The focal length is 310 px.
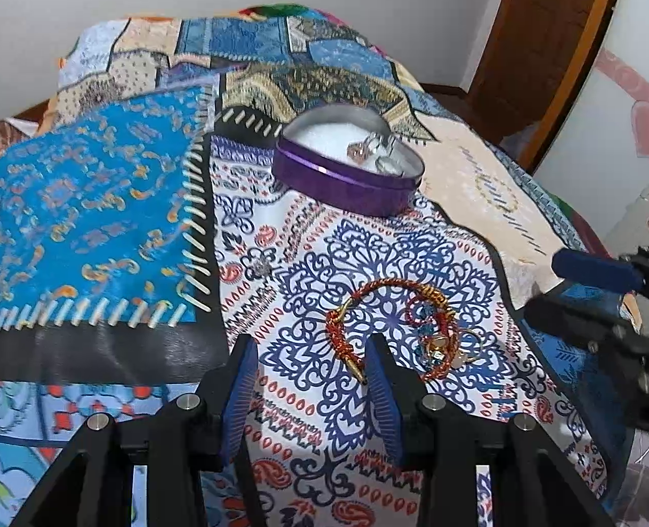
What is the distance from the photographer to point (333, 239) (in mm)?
182

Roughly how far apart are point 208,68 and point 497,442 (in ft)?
2.039

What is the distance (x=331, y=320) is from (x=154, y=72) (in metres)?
0.564

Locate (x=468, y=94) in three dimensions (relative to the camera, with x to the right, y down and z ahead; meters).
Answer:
(1.062, -1.234, 1.877)

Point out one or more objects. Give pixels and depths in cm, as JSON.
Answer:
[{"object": "patchwork bedspread", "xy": [82, 221], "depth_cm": 14.9}, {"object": "purple heart-shaped tin", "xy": [347, 185], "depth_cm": 19.0}]

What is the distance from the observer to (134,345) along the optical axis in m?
0.122

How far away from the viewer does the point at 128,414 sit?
0.347 ft

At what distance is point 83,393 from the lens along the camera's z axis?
4.00 inches

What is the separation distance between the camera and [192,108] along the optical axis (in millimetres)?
249

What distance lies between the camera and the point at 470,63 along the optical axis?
1755 mm

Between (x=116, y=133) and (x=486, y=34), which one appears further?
(x=486, y=34)

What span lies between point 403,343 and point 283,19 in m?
0.791

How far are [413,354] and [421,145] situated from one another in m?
0.228

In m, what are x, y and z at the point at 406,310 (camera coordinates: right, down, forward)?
(0.043, 0.024, 0.158)

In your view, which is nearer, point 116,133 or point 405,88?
point 116,133

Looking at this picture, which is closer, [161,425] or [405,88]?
[161,425]

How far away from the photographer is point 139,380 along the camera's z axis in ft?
0.379

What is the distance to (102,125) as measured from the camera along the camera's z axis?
0.216 meters
